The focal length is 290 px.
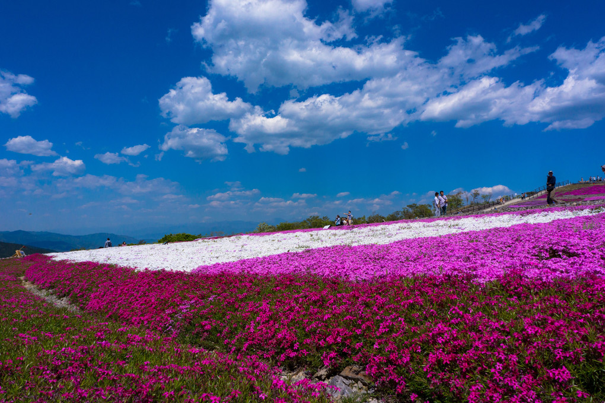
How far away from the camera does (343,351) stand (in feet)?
18.0

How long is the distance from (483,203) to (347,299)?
263 feet

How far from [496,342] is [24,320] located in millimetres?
11309

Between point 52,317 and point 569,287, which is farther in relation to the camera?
point 52,317

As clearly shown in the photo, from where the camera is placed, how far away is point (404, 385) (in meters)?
4.41

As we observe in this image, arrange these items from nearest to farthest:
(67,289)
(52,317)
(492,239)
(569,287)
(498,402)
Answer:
(498,402) < (569,287) < (52,317) < (492,239) < (67,289)

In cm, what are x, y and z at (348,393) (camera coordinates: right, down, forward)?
(77, 319, 481)

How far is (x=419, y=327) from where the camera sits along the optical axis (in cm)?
518

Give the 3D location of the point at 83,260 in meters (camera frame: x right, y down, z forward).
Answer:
(-19.13, 5.18, 25.20)

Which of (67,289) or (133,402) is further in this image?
(67,289)

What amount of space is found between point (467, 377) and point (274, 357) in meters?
3.62

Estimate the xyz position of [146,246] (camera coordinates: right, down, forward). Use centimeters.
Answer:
(-1830, 530, 3394)

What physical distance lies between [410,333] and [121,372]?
15.6 feet

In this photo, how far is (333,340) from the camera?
18.2ft

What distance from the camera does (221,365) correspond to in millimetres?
5004

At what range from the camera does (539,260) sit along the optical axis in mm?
7988

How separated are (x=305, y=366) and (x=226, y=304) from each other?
3.39 m

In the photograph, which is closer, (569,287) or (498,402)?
(498,402)

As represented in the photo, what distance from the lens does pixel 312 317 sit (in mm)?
6449

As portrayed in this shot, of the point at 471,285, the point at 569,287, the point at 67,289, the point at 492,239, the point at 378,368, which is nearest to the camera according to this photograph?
the point at 378,368

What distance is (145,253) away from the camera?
26.1m

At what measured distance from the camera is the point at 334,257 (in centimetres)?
1259

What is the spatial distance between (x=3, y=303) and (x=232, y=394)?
1171cm
